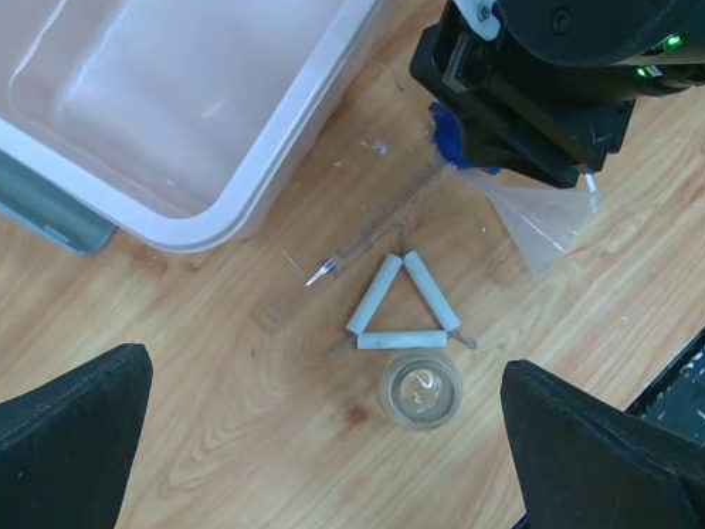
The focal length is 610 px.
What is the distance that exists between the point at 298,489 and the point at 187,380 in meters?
0.098

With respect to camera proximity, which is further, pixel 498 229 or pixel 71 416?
pixel 498 229

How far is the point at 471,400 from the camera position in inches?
15.02

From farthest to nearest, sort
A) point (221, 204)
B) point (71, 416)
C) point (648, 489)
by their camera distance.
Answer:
point (221, 204), point (71, 416), point (648, 489)

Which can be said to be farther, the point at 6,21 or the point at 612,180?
the point at 612,180

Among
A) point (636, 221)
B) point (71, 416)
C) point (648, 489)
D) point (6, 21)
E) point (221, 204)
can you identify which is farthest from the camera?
point (636, 221)

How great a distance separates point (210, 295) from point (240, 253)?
0.034 metres

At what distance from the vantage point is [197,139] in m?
0.402

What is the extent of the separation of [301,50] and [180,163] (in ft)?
0.359

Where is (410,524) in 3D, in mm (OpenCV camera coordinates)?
(36, 160, 373)

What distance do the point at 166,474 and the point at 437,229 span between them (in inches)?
9.16

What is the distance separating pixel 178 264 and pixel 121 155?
8.2cm

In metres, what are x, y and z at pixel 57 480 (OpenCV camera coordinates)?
(-0.048, 0.035, 0.096)

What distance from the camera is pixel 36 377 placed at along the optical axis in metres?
0.388

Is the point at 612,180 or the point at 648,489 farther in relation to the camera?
the point at 612,180

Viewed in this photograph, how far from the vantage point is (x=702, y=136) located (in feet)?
1.310

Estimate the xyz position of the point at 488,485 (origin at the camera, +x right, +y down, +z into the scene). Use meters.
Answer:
(0.083, 0.136, 0.375)

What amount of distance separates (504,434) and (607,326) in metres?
0.093

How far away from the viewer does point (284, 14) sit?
0.412 metres

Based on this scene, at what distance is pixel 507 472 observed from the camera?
0.376 metres

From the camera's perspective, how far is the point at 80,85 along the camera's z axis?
40.7 centimetres

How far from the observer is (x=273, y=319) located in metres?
0.390

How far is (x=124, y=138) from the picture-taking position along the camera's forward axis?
1.324 ft
